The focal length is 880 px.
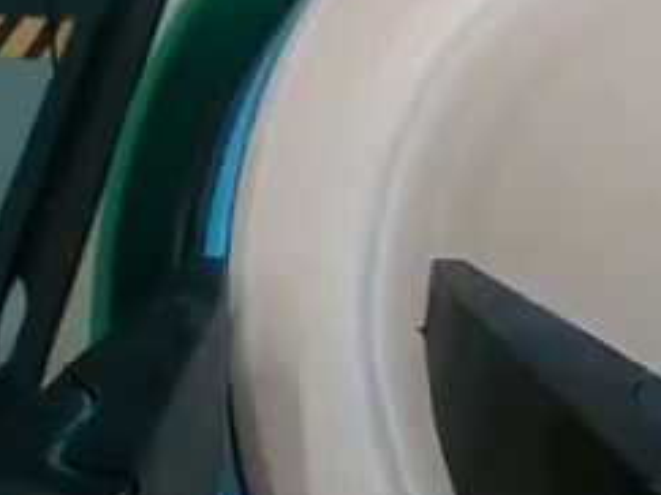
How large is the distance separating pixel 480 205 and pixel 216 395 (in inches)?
2.39

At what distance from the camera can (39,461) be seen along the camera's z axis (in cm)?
6.2

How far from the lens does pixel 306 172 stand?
12.1 centimetres

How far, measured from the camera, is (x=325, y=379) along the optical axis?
0.11 metres

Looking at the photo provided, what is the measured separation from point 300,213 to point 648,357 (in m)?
0.06

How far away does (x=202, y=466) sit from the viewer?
0.280ft

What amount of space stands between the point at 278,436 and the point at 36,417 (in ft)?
0.14

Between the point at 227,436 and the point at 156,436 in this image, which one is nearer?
the point at 156,436

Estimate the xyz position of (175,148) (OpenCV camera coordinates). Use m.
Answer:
(-0.028, -0.018, 0.154)

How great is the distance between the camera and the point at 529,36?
0.473 feet

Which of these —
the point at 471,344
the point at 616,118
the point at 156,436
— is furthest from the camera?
the point at 616,118

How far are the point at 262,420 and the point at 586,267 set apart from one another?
0.191 ft

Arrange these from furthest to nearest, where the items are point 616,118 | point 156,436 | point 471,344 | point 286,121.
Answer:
point 616,118
point 286,121
point 471,344
point 156,436

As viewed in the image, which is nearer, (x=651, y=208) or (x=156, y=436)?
(x=156, y=436)

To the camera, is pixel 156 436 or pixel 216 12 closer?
pixel 156 436

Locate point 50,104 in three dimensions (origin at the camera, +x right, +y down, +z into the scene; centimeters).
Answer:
(-6.4, -3.2, 19.5)

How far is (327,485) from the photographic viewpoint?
106 millimetres

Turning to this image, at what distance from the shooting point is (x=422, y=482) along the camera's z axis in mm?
111

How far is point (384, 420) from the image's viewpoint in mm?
113

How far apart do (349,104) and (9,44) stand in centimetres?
117.2

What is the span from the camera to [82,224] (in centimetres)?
18.5

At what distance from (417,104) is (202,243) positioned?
0.131 ft

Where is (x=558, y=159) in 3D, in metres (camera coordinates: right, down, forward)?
(0.036, -0.014, 0.140)
